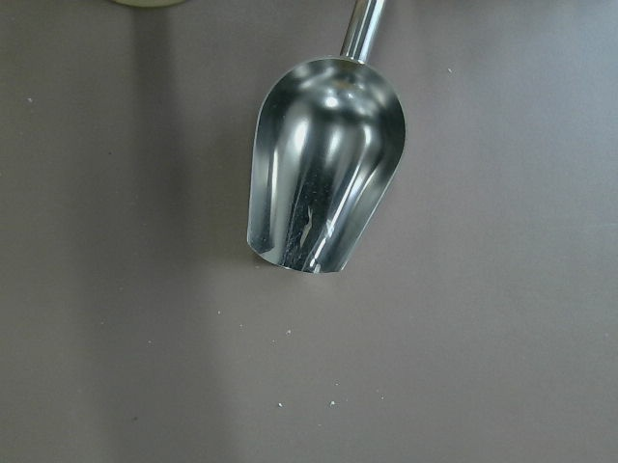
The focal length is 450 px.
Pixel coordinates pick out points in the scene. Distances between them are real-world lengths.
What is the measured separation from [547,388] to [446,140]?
8.18 inches

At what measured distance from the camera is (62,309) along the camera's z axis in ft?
1.046

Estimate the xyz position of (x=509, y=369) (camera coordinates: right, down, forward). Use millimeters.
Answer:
(153, 108, 343)

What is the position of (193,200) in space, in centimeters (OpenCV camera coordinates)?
(-8.4, -2.2, 32.1)

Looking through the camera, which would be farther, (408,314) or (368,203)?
(408,314)

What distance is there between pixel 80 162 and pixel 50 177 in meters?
0.023

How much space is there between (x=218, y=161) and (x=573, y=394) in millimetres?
325

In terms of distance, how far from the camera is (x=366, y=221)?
12.13 inches

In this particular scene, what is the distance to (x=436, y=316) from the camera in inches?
13.28

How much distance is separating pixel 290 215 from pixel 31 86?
0.202m

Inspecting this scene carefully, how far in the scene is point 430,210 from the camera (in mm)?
333

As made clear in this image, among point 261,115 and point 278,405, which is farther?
point 278,405

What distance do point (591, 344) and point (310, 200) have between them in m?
0.248

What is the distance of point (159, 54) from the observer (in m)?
0.315

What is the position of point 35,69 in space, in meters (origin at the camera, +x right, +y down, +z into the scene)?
(-0.191, -0.112, 0.309)

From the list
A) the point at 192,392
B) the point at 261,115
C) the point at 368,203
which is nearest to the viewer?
the point at 261,115

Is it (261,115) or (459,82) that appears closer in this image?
(261,115)

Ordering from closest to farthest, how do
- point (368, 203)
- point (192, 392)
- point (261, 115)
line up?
1. point (261, 115)
2. point (368, 203)
3. point (192, 392)

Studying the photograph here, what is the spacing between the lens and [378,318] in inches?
13.17

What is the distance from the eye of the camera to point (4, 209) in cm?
31.3

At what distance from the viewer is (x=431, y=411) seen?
0.341m

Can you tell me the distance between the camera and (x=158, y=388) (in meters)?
0.326

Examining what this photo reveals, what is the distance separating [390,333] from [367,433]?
79 millimetres
